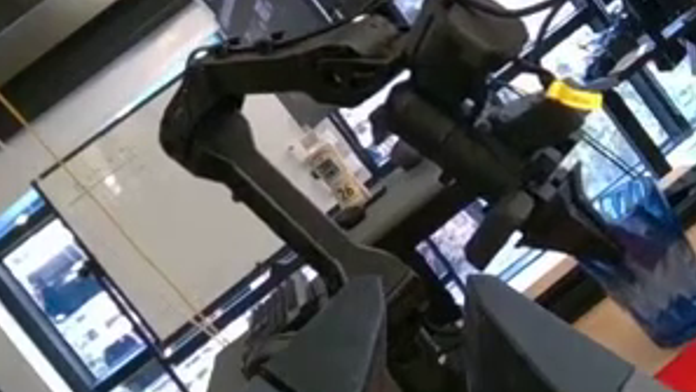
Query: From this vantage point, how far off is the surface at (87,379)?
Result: It's about 3.53 metres away.
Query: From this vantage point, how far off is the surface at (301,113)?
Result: Estimated at 1.54 metres.
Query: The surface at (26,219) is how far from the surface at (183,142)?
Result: approx 3.01 metres
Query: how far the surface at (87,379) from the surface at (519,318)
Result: It's about 3.75 metres.
